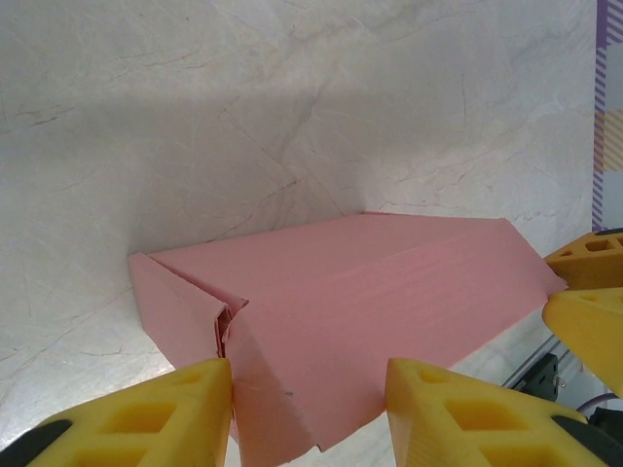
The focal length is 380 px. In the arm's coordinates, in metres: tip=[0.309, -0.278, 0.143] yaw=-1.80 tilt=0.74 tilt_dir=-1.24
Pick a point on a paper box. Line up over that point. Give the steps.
Paper box: pixel (308, 306)
Spot straight below the gripper: (309, 379)
Offset right in the image ~ 0.010 m
Offset up in the image ~ 0.014 m
Image right, in the arm's axes = (cos(yaw), sin(yaw)) = (cos(-1.80), sin(-1.80)) = (-0.227, -0.974)
Image up, in the arm's axes = (-sin(yaw), cos(yaw)) = (0.974, -0.227)
Move = offset right * image right + offset up * image up = 0.010 * (-0.227, -0.974) + 0.014 * (0.974, -0.227) = (0.011, -0.013) m
New position = tip + move = (0.309, -0.278) + (0.011, -0.013) = (0.320, -0.291) m
Length of the move = sqrt(0.011**2 + (-0.013)**2) = 0.017 m
Lined up before moving (within 0.02 m)? 0.017 < 0.02, so yes
